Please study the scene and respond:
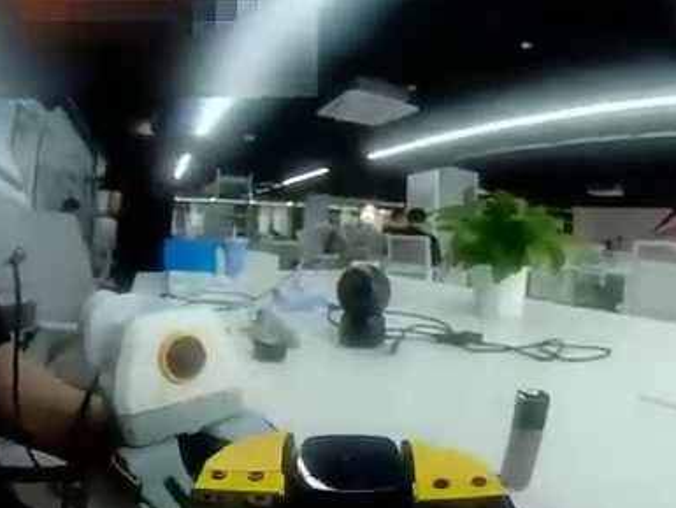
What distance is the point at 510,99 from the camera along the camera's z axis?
3312 mm

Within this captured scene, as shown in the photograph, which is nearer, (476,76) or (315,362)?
(315,362)

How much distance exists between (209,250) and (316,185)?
4.050m

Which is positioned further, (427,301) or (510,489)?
(427,301)

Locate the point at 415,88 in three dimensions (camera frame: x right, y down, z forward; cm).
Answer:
(76.9, -169.4, 350.6)

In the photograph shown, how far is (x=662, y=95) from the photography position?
7.187 feet

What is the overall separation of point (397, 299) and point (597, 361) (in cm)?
65.2

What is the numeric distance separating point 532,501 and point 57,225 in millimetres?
1441

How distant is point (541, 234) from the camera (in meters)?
0.762

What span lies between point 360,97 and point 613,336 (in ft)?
11.207

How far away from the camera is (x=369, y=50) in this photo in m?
2.891

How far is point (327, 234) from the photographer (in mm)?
5204

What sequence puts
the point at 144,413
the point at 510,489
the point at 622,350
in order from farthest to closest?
the point at 622,350, the point at 510,489, the point at 144,413

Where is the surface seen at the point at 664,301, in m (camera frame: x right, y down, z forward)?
(1.237, 0.176, 1.012)

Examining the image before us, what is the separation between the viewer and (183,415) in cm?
16.6

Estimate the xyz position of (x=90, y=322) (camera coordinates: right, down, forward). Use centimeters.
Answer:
(-13.2, 3.5, 16.5)

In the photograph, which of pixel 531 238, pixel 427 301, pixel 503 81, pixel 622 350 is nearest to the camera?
pixel 622 350

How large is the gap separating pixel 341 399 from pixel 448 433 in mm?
135

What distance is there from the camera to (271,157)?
5.239 m

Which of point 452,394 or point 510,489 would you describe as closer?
point 510,489

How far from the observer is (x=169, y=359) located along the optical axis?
0.538ft

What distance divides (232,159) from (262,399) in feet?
16.753

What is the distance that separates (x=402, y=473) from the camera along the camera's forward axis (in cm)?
8.1
